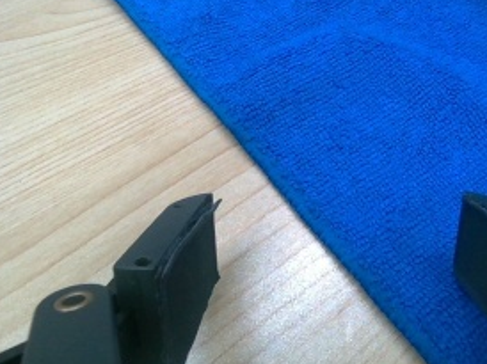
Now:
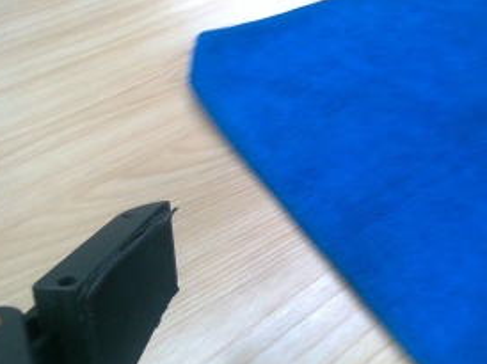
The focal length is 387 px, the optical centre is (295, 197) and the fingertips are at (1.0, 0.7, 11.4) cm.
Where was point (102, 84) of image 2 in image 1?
out of view
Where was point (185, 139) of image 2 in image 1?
[66, 1]
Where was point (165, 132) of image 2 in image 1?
out of view
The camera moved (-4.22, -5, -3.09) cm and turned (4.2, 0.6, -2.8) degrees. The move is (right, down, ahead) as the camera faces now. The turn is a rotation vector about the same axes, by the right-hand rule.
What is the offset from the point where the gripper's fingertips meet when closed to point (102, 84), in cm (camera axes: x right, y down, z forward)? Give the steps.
Same point in image 1: out of view, so can't triangulate
Depth by eye ≈ 23.3 cm
Right of the camera ≈ -11.8 cm
Down from the camera ≈ -6.9 cm
From the fingertips = (right, down, depth) - fingertips = (-11.8, -6.9, 23.3) - (1.0, 0.7, 11.4) = (-12.8, -7.6, 11.9) cm
Between the fingers? no
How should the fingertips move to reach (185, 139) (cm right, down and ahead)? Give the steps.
Same point in image 1: (66, 1)
Lens distortion: small
Without the rotation = (66, 1) rotated by (-4.2, -0.6, 2.8) degrees = (77, 24)
Shift in y = 24 - 139 = -115 px
Pixels from centre = 24 - 197 = -173 px
Depth = (focal length * move down - pixels from centre * move ahead) / shift = (387 * (-5) - (-173) * (-3.09)) / (-115) = (-1935 - 534.57) / (-115) = -2469.57 / (-115) = 21.5 cm
Right of the camera = (x - centre x) * depth / focal length = (185 - 295) * 21.5 / 387 = -6.1 cm
Down from the camera = (y - centre y) * depth / focal length = (139 - 197) * 21.5 / 387 = -3.2 cm
From the fingertips = (right, down, depth) - fingertips = (-6.1, -3.2, 21.5) - (1.0, 0.7, 11.4) = (-7.1, -3.9, 10.1) cm
Between the fingers? no
